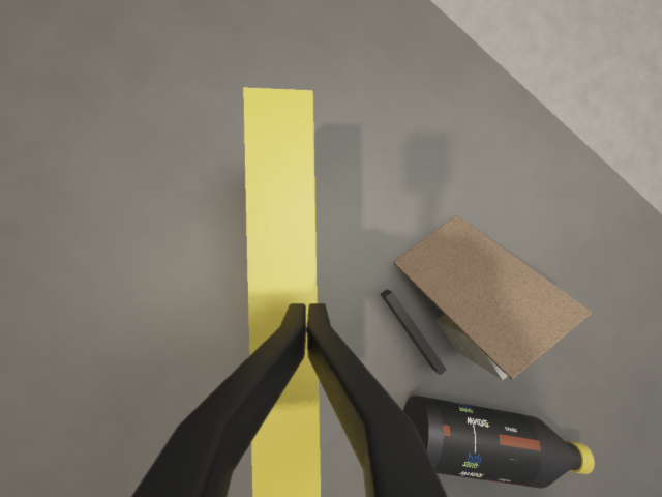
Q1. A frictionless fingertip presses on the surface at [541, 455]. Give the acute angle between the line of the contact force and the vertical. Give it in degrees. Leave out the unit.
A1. 19

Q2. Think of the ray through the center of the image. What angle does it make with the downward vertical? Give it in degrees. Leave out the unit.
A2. 8

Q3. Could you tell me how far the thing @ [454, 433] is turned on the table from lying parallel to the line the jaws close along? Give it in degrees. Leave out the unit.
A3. 14

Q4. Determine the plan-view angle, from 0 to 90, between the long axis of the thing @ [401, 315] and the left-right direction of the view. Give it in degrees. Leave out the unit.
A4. 55

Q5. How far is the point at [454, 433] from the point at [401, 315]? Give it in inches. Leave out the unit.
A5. 4.7

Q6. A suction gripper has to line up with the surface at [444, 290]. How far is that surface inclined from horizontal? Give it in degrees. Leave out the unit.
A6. 45

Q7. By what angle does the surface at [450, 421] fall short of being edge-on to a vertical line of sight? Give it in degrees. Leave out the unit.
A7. 43

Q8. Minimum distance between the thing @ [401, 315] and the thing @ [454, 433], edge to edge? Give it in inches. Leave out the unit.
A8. 1.0

